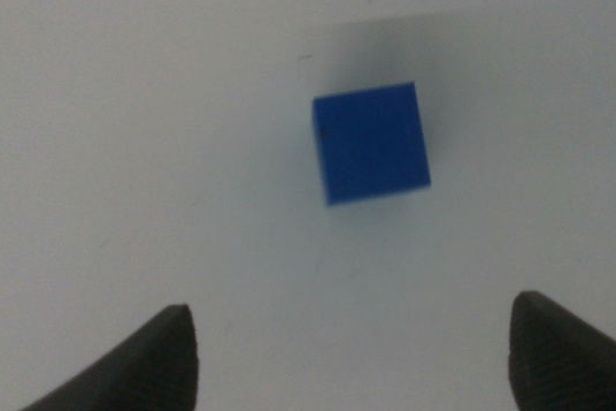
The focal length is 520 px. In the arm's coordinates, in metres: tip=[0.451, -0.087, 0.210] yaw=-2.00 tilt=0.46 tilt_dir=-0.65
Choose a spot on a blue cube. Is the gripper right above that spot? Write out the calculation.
Blue cube: pixel (368, 129)
Going straight down, the gripper lands at: (317, 285)
Error right in the picture ~ 0.025 m
Error up in the picture ~ 0.081 m
Picture right, in the arm's axes = (cos(yaw), sin(yaw)) = (cos(-2.00), sin(-2.00)) = (-0.416, -0.909)
Picture up, in the arm's axes = (-sin(yaw), cos(yaw)) = (0.909, -0.416)
Move = error right * picture right + error up * picture up = 0.025 * (-0.416, -0.909) + 0.081 * (0.909, -0.416) = (0.063, -0.056) m
New position = tip + move = (0.451, -0.087) + (0.063, -0.056) = (0.514, -0.143) m
Distance to move = sqrt(0.063**2 + (-0.056)**2) = 0.084 m
Lined up (within 0.02 m)? 0.084 >= 0.02, so no
